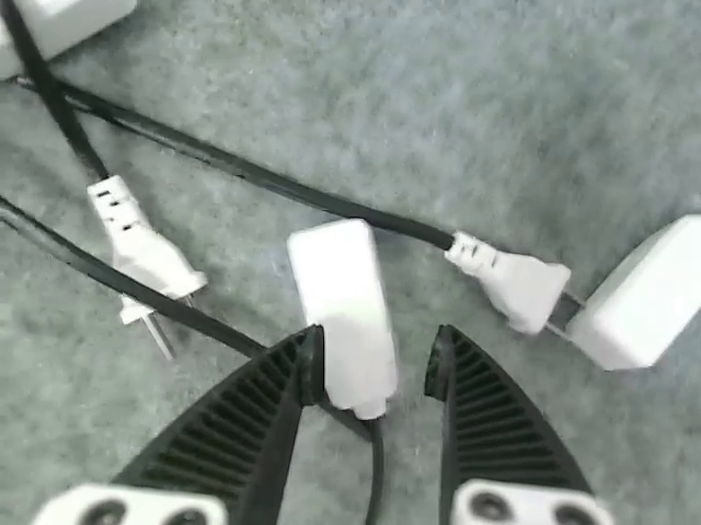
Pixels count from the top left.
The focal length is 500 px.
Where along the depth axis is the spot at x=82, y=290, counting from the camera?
152 millimetres
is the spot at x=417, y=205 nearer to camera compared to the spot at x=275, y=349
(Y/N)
N
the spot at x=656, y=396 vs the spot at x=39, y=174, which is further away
The spot at x=656, y=396
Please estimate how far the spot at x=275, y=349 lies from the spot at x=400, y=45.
108 millimetres
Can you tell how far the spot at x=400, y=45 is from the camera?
164 millimetres
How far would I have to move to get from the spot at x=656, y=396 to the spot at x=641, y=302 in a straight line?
60 millimetres
